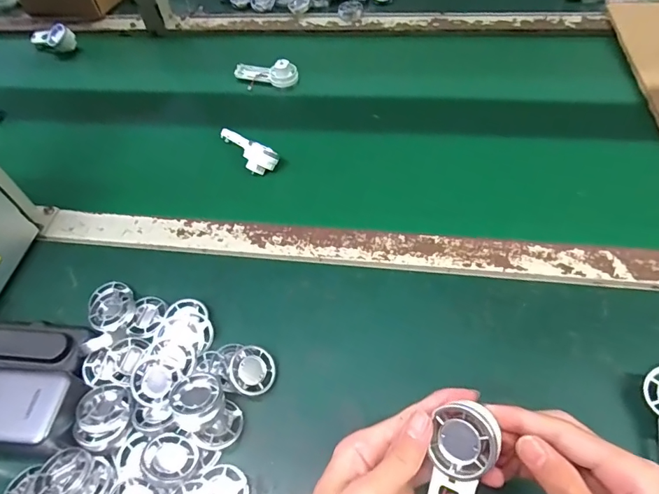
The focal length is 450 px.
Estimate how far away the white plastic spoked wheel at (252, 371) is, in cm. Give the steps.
Opposite edges: (251, 345), (251, 396)
True span ≈ 4.2 cm
Span in pixels = 396 - 345 = 51 px
Depth = focal length * true span / span in pixels = 450 * 4.2 / 51 = 37.1 cm
